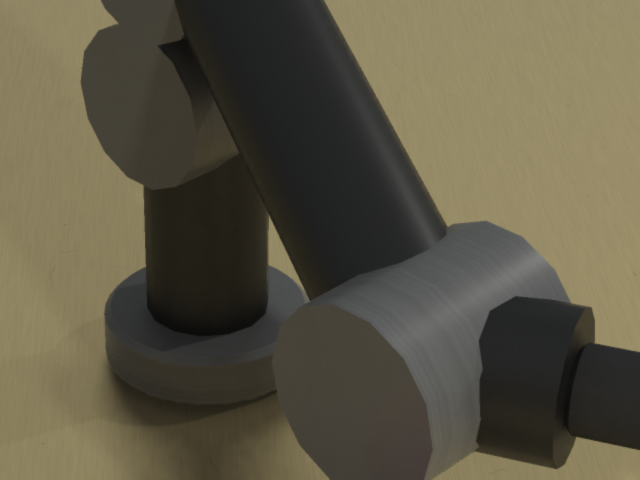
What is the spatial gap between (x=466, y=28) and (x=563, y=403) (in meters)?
0.833

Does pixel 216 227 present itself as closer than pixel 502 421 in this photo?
No

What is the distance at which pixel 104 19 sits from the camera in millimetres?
1648

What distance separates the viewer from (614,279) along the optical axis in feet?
4.245

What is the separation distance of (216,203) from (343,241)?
0.232 meters

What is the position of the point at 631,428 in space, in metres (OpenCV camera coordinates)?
(0.136, 0.082, 0.845)

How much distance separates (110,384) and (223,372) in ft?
0.256

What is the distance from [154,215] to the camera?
1135 millimetres

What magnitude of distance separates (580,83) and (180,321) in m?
0.524

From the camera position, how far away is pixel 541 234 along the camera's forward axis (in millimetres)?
1344

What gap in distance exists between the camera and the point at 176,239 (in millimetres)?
1131

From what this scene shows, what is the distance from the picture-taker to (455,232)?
0.906m

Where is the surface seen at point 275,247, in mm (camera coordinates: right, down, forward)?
(-30, 5, 1322)

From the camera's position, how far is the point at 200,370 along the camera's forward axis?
1141mm

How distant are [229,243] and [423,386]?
1.071 feet

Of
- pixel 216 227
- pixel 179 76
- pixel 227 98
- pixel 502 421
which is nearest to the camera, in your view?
pixel 502 421

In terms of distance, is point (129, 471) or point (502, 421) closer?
point (502, 421)

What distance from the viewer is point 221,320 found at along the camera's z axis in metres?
1.157

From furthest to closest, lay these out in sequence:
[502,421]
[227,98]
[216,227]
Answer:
[216,227] → [227,98] → [502,421]

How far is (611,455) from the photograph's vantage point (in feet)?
3.685

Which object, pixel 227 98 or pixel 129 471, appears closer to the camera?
pixel 227 98

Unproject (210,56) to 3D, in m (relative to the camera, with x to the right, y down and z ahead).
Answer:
(-0.056, -0.094, 0.992)

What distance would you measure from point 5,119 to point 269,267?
34.4 centimetres
